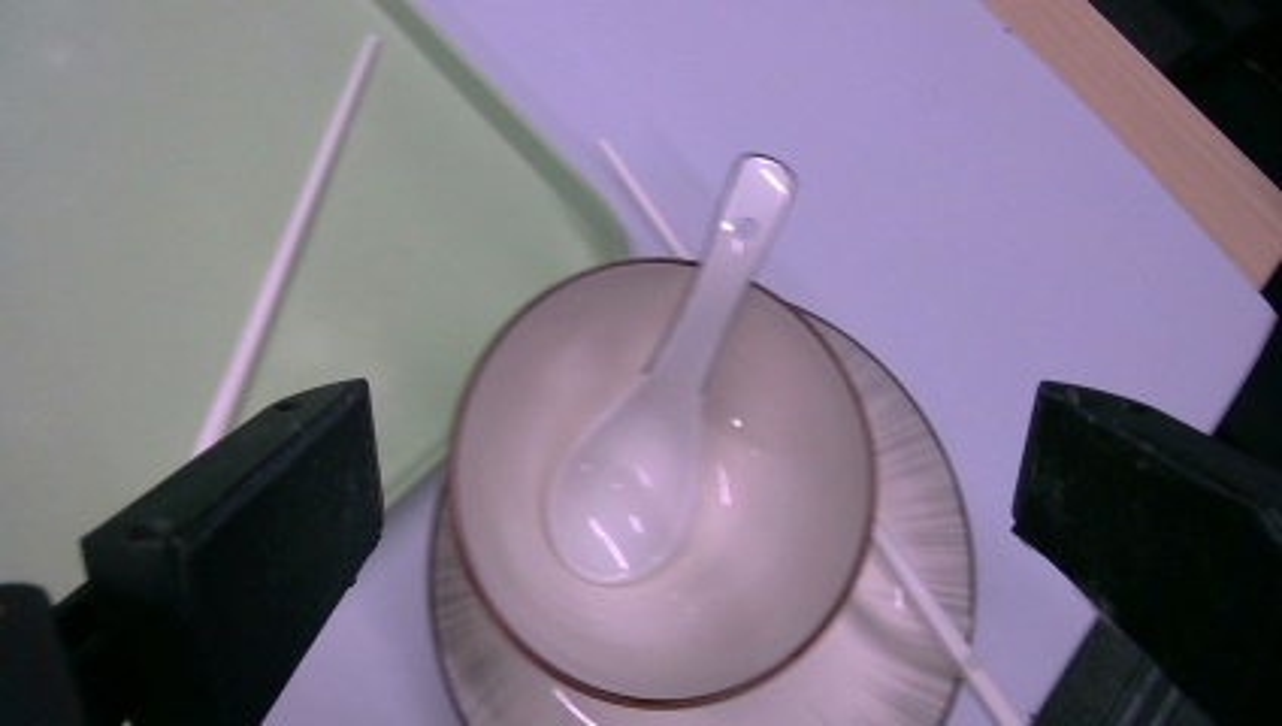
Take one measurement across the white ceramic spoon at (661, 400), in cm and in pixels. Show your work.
True size ≈ 13.4 cm
Edges: (594, 582), (753, 157)
Size in pixels = √((753 - 594)² + (582 - 157)²) = 454 px
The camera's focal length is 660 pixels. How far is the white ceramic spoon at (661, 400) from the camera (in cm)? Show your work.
Depth = focal length × true size / size in pixels = 660 × 13.4 / 454 = 19.5 cm
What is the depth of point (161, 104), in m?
0.235
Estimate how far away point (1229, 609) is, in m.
0.063
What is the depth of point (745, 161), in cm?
17.8
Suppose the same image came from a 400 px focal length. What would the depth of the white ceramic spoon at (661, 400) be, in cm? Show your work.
Depth = focal length × true size / size in pixels = 400 × 13.4 / 454 = 11.8 cm
